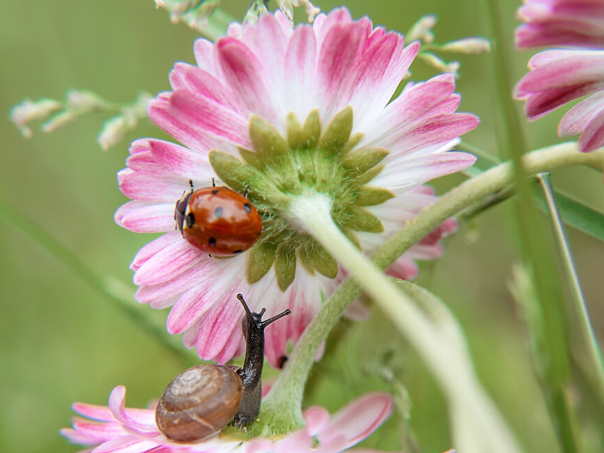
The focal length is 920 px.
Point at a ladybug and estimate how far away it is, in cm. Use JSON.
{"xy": [217, 220], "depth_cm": 6.9}
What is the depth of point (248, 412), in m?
0.07
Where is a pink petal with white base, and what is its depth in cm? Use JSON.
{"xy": [358, 420], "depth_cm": 7.5}
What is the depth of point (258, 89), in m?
0.07
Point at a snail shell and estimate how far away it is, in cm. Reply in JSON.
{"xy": [199, 402], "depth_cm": 6.9}
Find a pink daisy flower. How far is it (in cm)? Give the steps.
Position in the image: (279, 156)
Edge pixels: (139, 300), (416, 43)
Span in pixels = √((416 − 139)² + (300 − 43)²) = 378 px
Real span ≈ 3.1 cm
Depth = focal length × real span ÷ span in pixels = 920 × 3.1 ÷ 378 = 7.5 cm
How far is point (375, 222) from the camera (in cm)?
7.9
